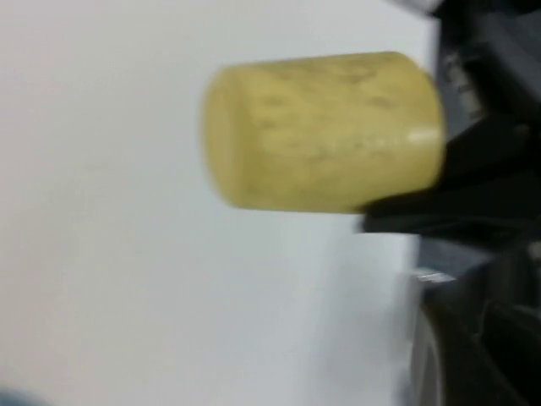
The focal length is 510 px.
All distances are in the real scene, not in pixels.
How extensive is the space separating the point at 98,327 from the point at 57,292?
52 millimetres

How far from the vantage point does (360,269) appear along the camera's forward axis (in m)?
0.612

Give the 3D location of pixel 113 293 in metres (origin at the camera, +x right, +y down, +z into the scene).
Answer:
(-0.150, 0.082, 0.501)

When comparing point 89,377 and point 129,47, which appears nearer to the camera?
point 89,377

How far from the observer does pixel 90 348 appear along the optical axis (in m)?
0.473

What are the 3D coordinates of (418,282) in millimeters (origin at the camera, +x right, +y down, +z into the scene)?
(173, 83, 590)

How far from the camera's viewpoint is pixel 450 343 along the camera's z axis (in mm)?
90

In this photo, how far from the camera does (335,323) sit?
567 millimetres

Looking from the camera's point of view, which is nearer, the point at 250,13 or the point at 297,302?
the point at 297,302

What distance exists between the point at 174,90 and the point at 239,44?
0.438 ft

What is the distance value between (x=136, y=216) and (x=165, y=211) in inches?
1.25

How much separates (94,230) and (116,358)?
0.428 ft

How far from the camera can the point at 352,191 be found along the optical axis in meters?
0.218

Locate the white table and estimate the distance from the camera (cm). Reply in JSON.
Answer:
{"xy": [127, 254], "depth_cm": 52.3}

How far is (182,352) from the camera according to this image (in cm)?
49.7

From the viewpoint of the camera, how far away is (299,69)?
0.724ft

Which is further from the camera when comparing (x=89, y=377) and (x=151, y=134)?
(x=151, y=134)

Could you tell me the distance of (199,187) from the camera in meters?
0.588
